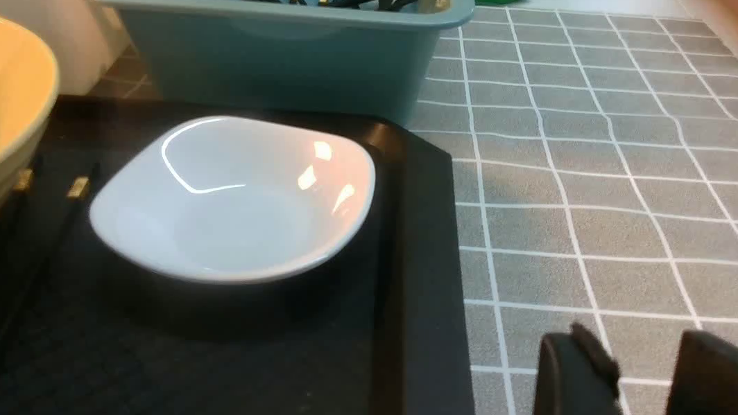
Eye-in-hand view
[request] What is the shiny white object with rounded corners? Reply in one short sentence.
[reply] It is a shallow dish.
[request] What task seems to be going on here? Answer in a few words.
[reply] Handling or sorting tableware
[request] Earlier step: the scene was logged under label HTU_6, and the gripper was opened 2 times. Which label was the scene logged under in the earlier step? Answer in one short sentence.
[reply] The scene was logged under label HTU_6.
[request] how far away is the grey table seen at (634, 159) from the point at (390, 32)
[reply] approx. 197 mm
[request] Let me know the depth of the point at (275, 70).
[reply] approx. 410 mm
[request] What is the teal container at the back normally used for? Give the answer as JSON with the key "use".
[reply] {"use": "holding or storing things"}
[request] Camera-to-point at (1, 118) range?
[reply] approx. 327 mm
[request] Which one is more distant from the lens: the point at (29, 329) or the grey table seen at (634, 159)?
[reply] the grey table seen at (634, 159)
